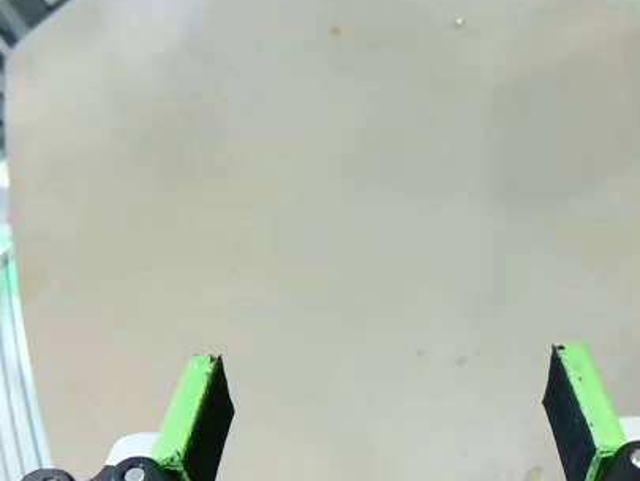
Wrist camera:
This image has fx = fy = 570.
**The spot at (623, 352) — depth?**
28.8 centimetres

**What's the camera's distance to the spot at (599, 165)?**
35.5 centimetres

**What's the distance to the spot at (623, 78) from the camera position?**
38.4 centimetres

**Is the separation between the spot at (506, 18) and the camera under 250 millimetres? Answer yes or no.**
no

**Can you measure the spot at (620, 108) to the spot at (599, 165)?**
5.6 centimetres

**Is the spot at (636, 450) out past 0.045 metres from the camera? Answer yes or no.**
yes

